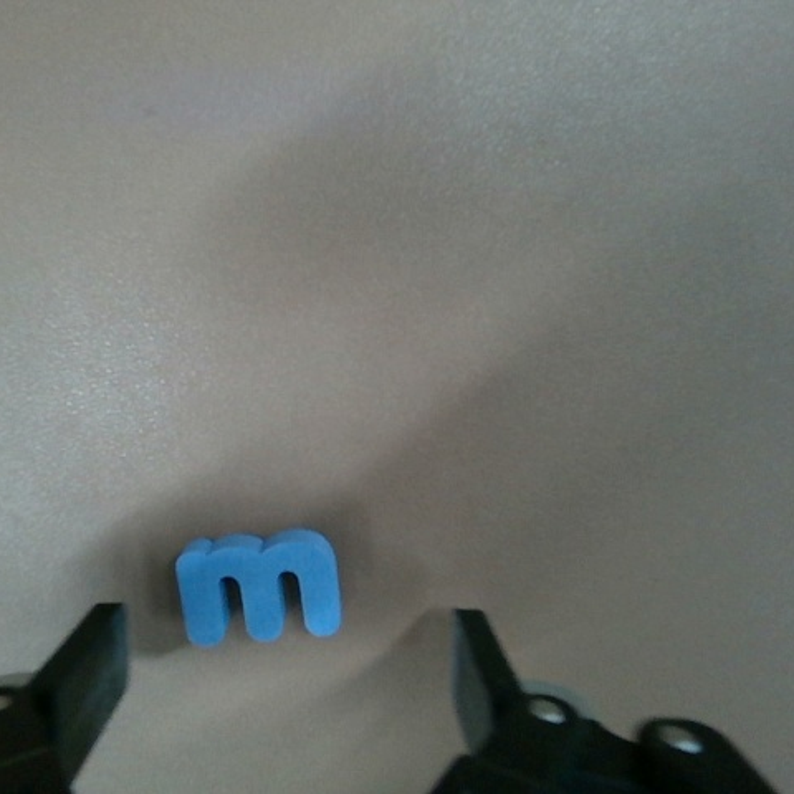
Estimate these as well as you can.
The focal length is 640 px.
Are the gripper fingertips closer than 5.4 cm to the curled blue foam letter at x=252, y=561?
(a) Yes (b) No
(a)

